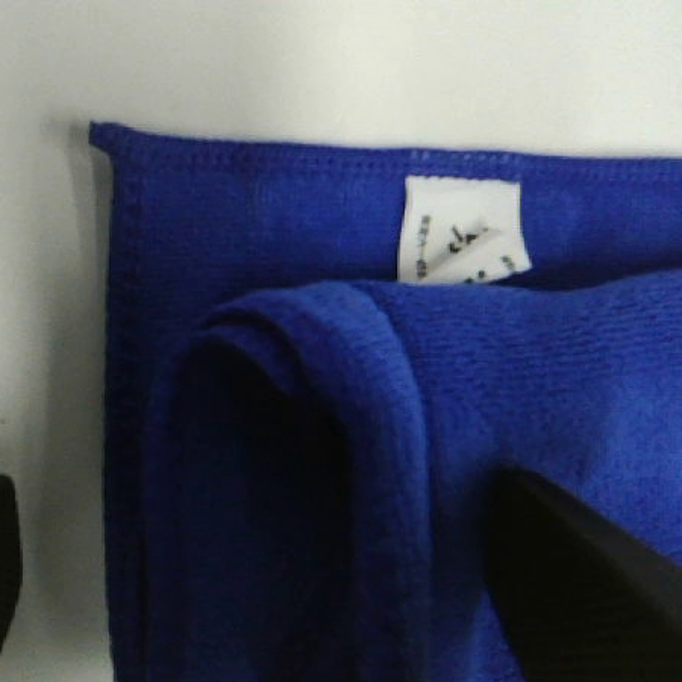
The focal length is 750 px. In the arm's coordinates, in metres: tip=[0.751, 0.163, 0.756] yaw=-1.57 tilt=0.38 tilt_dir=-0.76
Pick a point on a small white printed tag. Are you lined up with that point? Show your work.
Small white printed tag: pixel (463, 231)
Where the gripper would land: (254, 527)
Offset right in the picture ~ 0.046 m
Offset up in the picture ~ 0.050 m
Picture right, in the arm's axes = (cos(yaw), sin(yaw)) = (cos(-1.57), sin(-1.57)) = (0.001, -1.000)
Picture up, in the arm's axes = (-sin(yaw), cos(yaw)) = (1.000, 0.001)
Move = offset right * picture right + offset up * picture up = 0.046 * (0.001, -1.000) + 0.050 * (1.000, 0.001) = (0.050, -0.046) m
Target = tip + move = (0.751, 0.163) + (0.050, -0.046) = (0.801, 0.117) m
Distance to move = sqrt(0.050**2 + (-0.046)**2) = 0.068 m
Lined up (within 0.02 m)? 0.068 >= 0.02, so no
